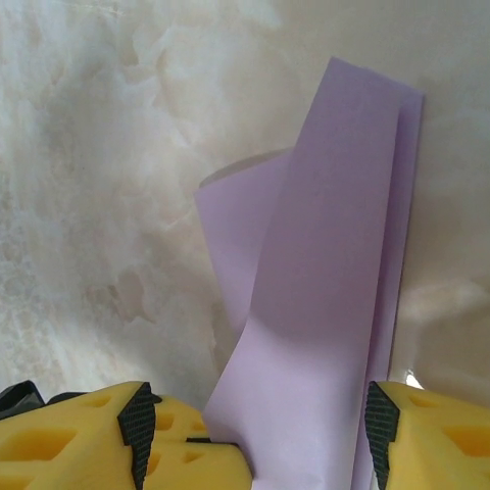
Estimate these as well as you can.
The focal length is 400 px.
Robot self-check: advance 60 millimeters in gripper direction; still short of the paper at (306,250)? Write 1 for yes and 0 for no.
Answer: 0
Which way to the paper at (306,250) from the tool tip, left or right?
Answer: right
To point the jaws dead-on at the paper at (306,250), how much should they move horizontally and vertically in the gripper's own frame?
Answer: 12 millimeters right, 26 millimeters up
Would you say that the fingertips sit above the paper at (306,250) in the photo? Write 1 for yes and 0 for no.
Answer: 0
